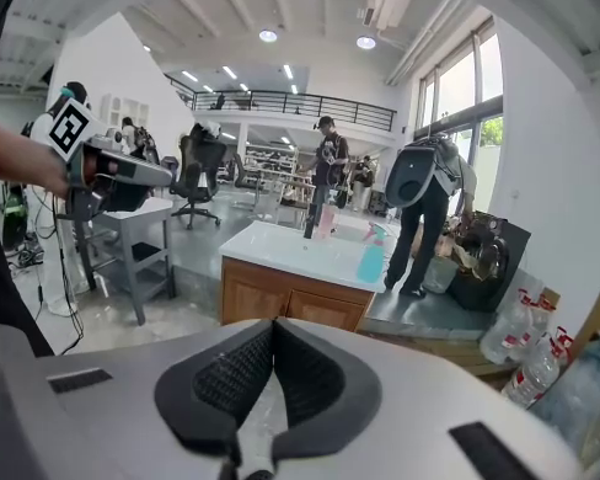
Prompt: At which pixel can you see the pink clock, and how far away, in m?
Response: No pink clock in view

